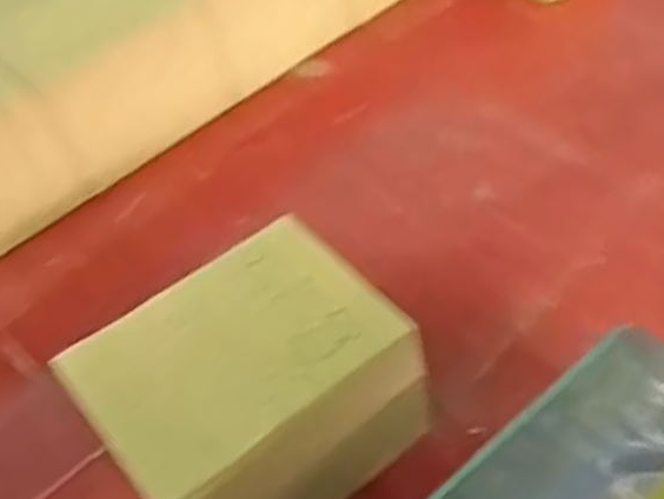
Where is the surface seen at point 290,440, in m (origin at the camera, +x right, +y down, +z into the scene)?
(-0.021, 0.097, 0.458)

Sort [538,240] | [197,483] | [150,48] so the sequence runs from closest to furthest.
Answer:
1. [197,483]
2. [538,240]
3. [150,48]

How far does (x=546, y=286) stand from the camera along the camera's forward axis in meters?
0.640

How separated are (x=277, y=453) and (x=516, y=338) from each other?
223mm

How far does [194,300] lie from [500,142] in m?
0.342

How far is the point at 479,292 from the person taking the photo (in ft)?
2.147

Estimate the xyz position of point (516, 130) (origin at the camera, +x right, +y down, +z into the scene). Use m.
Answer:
(0.159, -0.104, 0.746)

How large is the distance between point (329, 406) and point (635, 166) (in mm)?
384

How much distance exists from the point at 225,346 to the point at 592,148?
0.394 meters

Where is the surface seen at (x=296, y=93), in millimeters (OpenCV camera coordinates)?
(-33, -145, 799)

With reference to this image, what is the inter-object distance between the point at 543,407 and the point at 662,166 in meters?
0.336

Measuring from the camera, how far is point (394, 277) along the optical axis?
68.1 centimetres

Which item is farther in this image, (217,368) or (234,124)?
(234,124)

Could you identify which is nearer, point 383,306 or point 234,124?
point 383,306

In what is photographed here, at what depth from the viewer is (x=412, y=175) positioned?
2.365 ft

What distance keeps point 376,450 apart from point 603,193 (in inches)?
11.62

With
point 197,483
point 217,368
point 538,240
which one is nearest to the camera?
point 197,483

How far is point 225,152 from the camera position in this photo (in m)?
0.751

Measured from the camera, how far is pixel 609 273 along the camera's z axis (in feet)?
2.116

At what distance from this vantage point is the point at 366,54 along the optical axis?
82.9cm

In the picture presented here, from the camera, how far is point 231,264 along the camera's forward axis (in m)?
0.520

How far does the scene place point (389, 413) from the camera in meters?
0.520
